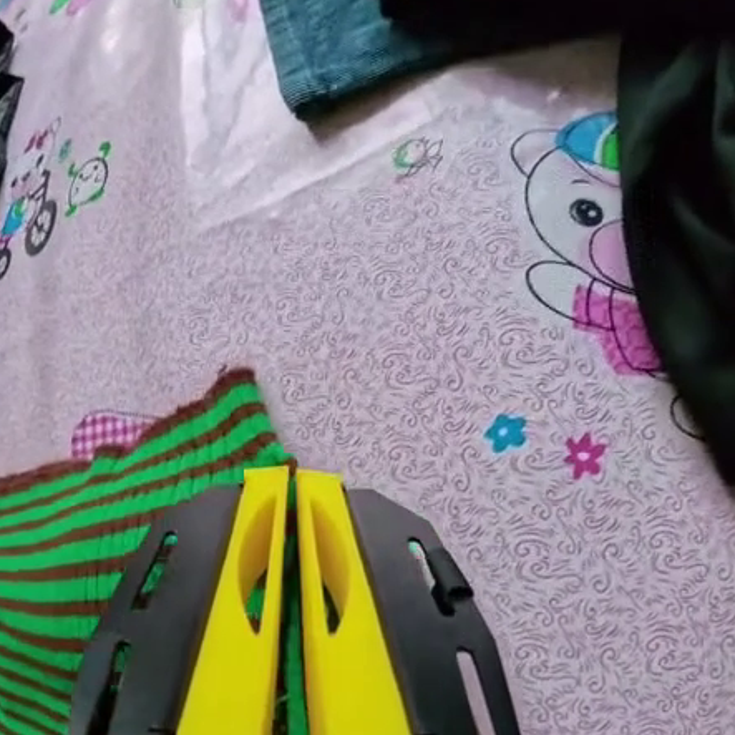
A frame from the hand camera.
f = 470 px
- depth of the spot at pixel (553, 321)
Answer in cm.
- about 16.3 centimeters
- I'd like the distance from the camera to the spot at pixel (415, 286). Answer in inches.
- about 7.3 inches
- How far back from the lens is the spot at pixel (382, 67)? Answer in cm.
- about 20.5 centimeters
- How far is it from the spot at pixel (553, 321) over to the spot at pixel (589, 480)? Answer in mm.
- about 56 millimeters
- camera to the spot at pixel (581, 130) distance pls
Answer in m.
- about 0.176 meters
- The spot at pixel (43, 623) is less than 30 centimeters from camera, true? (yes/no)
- yes
